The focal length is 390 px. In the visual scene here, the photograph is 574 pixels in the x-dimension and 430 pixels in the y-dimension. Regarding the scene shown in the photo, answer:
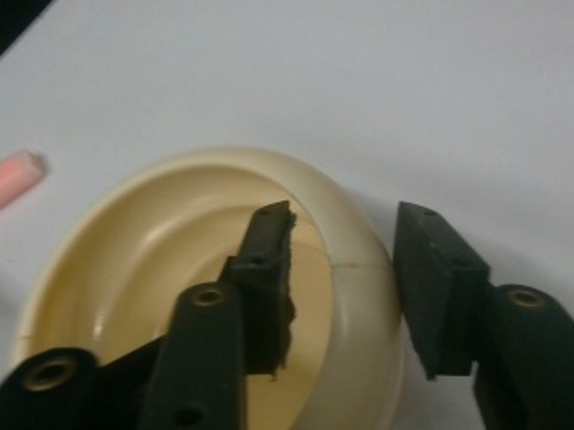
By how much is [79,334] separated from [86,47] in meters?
0.300

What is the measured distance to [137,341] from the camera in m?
0.136

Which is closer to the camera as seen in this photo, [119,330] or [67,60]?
[119,330]

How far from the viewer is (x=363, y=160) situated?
8.29 inches

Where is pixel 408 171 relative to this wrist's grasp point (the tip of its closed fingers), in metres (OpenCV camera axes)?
(0.049, -0.029, 0.089)

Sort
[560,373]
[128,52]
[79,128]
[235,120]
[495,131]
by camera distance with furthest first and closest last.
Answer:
1. [128,52]
2. [79,128]
3. [235,120]
4. [495,131]
5. [560,373]

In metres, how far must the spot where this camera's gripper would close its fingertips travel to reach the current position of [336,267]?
0.028

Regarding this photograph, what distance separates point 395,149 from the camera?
0.208 m

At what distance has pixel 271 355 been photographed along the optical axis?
2.97 inches

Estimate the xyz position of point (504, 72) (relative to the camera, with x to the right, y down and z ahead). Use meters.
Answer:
(0.121, -0.079, 0.210)

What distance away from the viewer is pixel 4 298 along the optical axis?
239mm

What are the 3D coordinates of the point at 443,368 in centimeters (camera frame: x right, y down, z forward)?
(2.9, 2.9, 7.2)

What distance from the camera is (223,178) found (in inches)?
4.68

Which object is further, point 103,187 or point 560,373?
point 103,187

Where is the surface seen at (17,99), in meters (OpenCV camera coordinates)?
(-0.221, -0.095, 0.328)

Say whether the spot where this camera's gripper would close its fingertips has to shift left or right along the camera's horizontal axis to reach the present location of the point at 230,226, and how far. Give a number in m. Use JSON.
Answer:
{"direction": "left", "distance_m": 0.034}

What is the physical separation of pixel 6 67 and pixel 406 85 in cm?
34.9

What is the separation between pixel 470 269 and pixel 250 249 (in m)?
0.041

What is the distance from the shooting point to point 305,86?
24.6 cm

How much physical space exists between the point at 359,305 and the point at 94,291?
8.4 cm

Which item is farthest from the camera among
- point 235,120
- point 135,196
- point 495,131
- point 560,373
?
point 235,120

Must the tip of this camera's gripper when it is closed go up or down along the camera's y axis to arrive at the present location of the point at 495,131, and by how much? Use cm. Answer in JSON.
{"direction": "up", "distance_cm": 5.0}

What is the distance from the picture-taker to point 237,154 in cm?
10.9

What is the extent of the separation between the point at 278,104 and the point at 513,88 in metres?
0.134

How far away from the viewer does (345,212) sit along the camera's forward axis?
0.095m

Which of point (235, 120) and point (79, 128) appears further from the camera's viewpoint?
point (79, 128)

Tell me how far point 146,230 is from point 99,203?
19 millimetres
